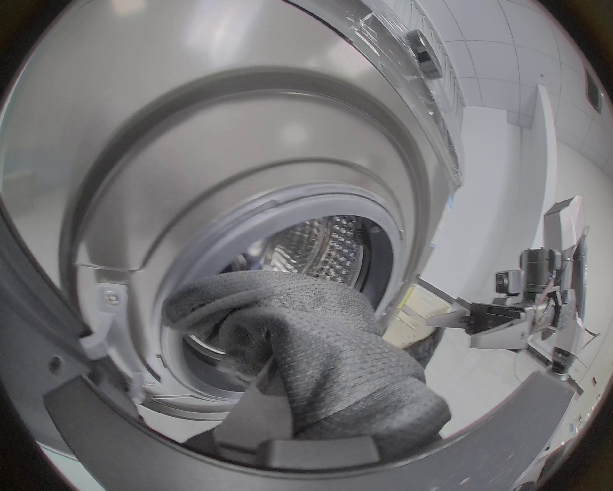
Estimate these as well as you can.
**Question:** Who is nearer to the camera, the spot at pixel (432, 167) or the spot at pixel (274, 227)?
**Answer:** spot at pixel (274, 227)

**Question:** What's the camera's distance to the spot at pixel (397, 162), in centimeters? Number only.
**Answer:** 14.6

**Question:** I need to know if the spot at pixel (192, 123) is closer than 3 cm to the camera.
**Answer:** no

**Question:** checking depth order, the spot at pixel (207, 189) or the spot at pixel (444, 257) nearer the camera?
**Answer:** spot at pixel (207, 189)

